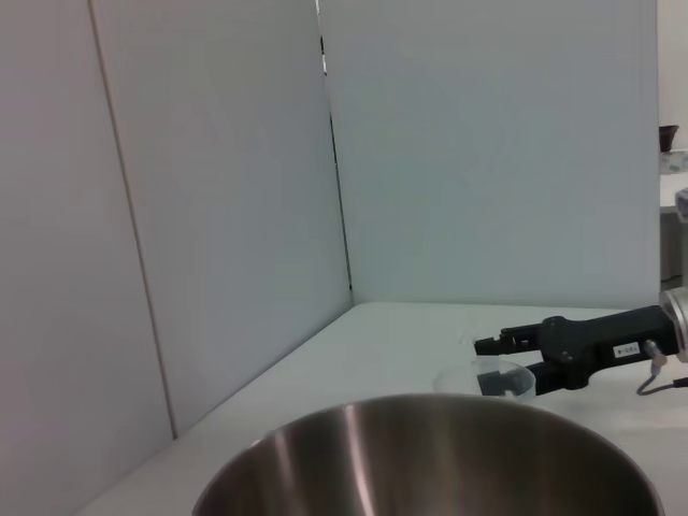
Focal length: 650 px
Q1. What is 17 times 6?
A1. 102

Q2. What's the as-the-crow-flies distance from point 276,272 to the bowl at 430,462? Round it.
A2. They're about 15 inches apart.

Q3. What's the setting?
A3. A white surface enclosed by pale panels

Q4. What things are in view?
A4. Metallic rounded object, clear cup, black gripper, cable, pale panels

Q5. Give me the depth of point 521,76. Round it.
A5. Roughly 30 inches.

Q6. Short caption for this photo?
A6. Robot gripper at a clear cup

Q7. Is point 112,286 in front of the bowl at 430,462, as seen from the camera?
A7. No.

